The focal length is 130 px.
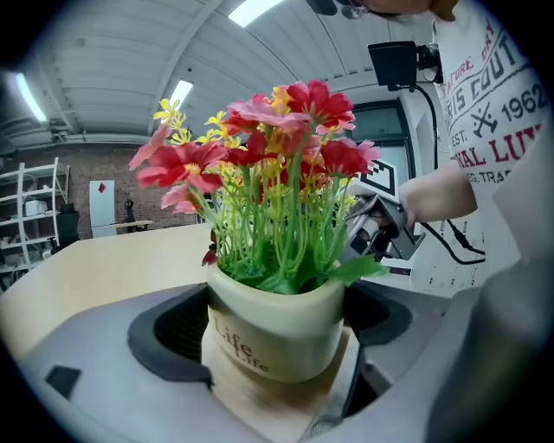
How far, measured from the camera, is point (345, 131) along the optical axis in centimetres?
182.3

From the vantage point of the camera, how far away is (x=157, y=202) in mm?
2690

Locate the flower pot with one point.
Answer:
(273, 333)

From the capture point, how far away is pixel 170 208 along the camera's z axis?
2959 mm
